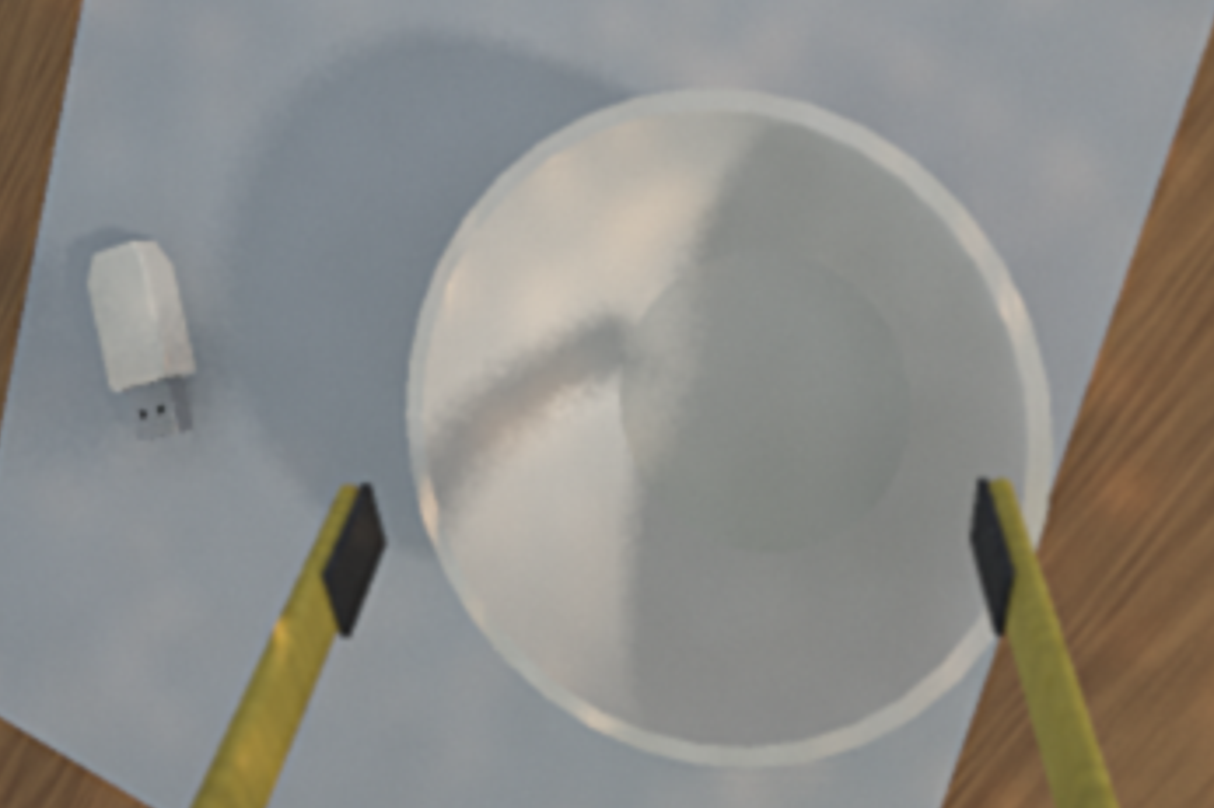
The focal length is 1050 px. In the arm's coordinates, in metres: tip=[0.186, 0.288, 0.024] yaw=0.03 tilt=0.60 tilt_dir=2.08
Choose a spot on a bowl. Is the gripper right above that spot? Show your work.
Bowl: pixel (725, 424)
Spot straight below the gripper: (773, 447)
Gap right in the picture ≈ -0.009 m
Gap up in the picture ≈ 0.004 m
Picture right, in the arm's axes = (cos(yaw), sin(yaw)) = (cos(0.03), sin(0.03)) = (1.000, 0.030)
Picture up, in the arm's axes = (-sin(yaw), cos(yaw)) = (-0.030, 1.000)
Move = gap right * picture right + gap up * picture up = -0.009 * (1.000, 0.030) + 0.004 * (-0.030, 1.000) = (-0.009, 0.004) m
Goal = tip + move = (0.186, 0.288) + (-0.009, 0.004) = (0.177, 0.292) m
Distance to move = sqrt((-0.009)^2 + 0.004^2) = 0.010 m
Lined up (within 0.02 m)? 0.010 < 0.02, so yes
